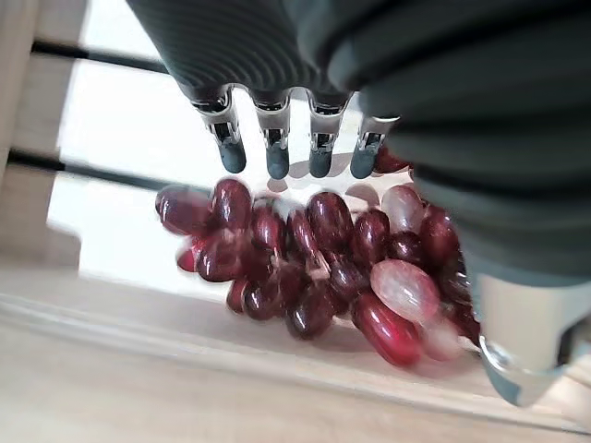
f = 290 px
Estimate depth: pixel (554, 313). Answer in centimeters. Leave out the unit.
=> 6.8
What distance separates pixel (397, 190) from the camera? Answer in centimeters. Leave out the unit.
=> 18.0
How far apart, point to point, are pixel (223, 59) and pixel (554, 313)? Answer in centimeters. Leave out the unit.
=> 10.1
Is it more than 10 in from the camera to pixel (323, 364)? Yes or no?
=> no
